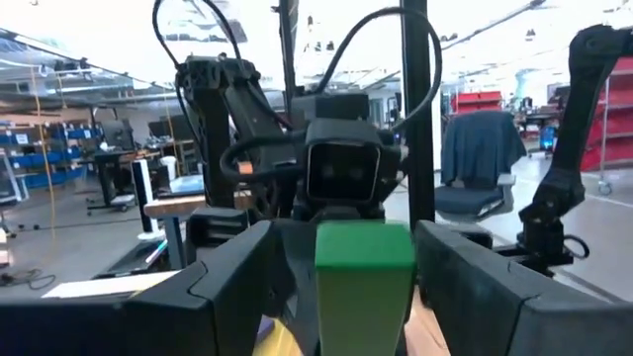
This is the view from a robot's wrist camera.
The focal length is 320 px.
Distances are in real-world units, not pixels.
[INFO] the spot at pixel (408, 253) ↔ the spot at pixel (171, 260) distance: 1.79 metres
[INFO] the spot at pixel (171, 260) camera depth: 1.66 metres
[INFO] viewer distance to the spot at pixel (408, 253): 0.10 metres
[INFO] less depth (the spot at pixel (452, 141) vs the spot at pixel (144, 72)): the spot at pixel (452, 141)
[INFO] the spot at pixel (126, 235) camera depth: 3.84 metres
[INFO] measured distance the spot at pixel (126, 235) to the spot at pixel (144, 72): 2.78 metres
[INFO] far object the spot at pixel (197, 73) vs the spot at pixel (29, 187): the spot at pixel (29, 187)
